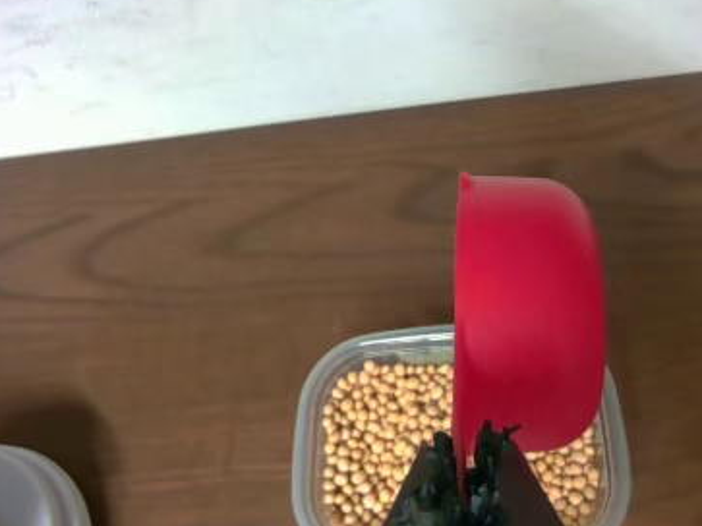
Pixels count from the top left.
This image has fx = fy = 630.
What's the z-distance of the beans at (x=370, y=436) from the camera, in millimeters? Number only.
325

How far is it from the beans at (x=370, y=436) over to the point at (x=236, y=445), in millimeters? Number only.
109

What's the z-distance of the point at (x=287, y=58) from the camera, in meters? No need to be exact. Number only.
0.45

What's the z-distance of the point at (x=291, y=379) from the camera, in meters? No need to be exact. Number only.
0.41

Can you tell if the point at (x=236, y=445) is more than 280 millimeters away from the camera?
yep

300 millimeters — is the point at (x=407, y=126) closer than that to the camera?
nope

